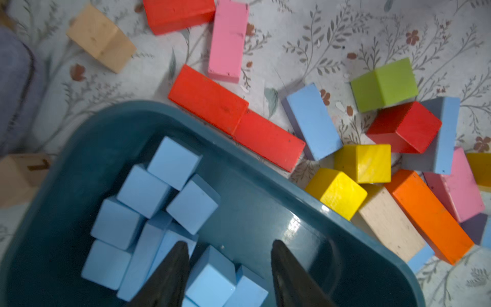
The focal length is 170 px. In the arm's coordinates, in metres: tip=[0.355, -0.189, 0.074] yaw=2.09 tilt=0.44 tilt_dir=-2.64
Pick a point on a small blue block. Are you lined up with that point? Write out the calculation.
Small blue block: at (116, 228)
Where the gripper would land: (233, 209)
Error right in the picture ≈ -0.083 m
Error up in the picture ≈ -0.001 m
Picture right, in the arm's axes = (cos(yaw), sin(yaw)) = (cos(2.09), sin(2.09)) = (-0.496, 0.868)
Picture up, in the arm's axes = (-sin(yaw), cos(yaw)) = (-0.868, -0.496)
Move = error right * picture right + error up * picture up = -0.083 * (-0.496, 0.868) + (-0.001) * (-0.868, -0.496) = (0.042, -0.072) m
Target = tip + move = (0.355, -0.189) + (0.042, -0.072) = (0.397, -0.261) m
Length of the move = sqrt(0.042^2 + (-0.072)^2) = 0.083 m
Lined up (within 0.02 m)? 0.083 >= 0.02, so no
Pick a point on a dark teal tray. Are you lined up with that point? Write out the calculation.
Dark teal tray: at (266, 210)
Where the gripper would land: (233, 209)
Error right in the picture ≈ 0.031 m
Error up in the picture ≈ -0.002 m
Picture right, in the arm's axes = (cos(yaw), sin(yaw)) = (cos(2.09), sin(2.09)) = (-0.496, 0.868)
Picture up, in the arm's axes = (-sin(yaw), cos(yaw)) = (-0.868, -0.496)
Move = error right * picture right + error up * picture up = 0.031 * (-0.496, 0.868) + (-0.002) * (-0.868, -0.496) = (-0.014, 0.028) m
Target = tip + move = (0.355, -0.189) + (-0.014, 0.028) = (0.341, -0.161) m
Length of the move = sqrt((-0.014)^2 + 0.028^2) = 0.031 m
Lined up (within 0.02 m)? 0.031 >= 0.02, so no
